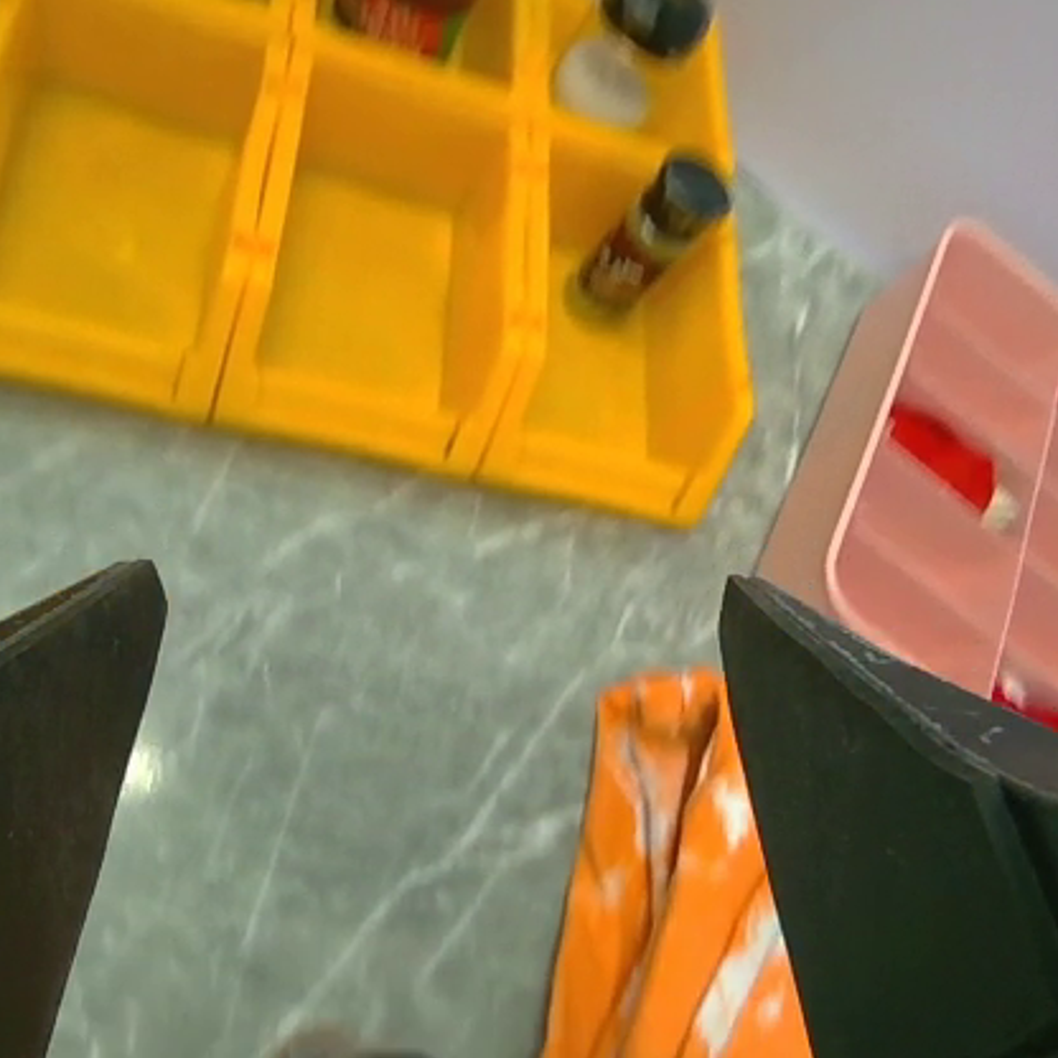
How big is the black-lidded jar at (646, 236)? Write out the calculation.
Actual size ≈ 9.8 cm
Opposite edges: (583, 300), (714, 169)
Size in pixels = √((714 - 583)² + (300 - 169)²) = 185 px
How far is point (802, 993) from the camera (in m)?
0.111
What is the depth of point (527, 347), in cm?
43.7
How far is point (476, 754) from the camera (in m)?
0.441
